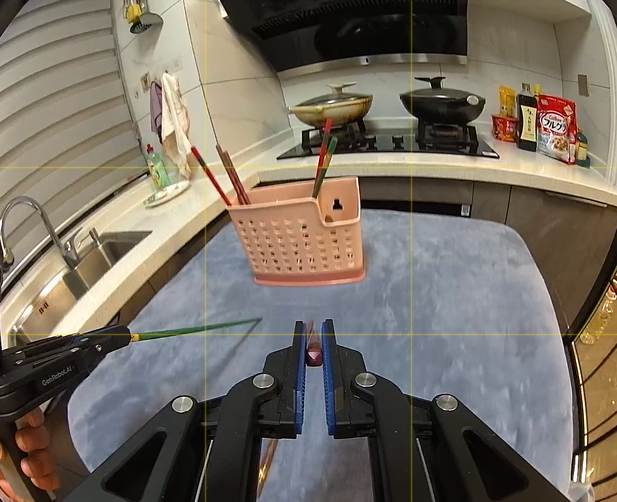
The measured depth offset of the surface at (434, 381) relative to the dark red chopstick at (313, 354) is 4.9 inches.
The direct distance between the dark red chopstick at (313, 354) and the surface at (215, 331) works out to 11.6 inches.
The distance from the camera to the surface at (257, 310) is 15.2 inches.
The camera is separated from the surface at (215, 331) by 14.2 inches.
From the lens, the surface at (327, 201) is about 15.3 inches away.
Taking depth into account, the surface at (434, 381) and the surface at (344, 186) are 11.1 inches apart.
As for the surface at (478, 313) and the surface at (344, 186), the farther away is the surface at (344, 186).
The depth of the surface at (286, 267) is 15.8 inches.
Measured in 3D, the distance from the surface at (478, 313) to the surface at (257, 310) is 12.7 inches.
